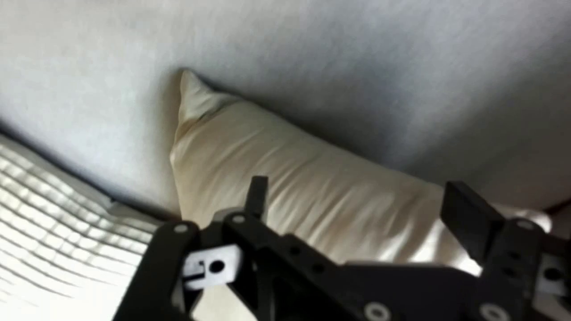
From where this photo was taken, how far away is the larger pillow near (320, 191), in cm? About 19.8 cm
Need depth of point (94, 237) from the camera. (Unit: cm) About 37.6 cm
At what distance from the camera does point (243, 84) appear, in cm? About 28.8 cm
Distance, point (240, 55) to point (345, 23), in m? About 0.089 m
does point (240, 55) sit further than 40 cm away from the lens No
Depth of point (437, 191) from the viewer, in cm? About 18.9 cm
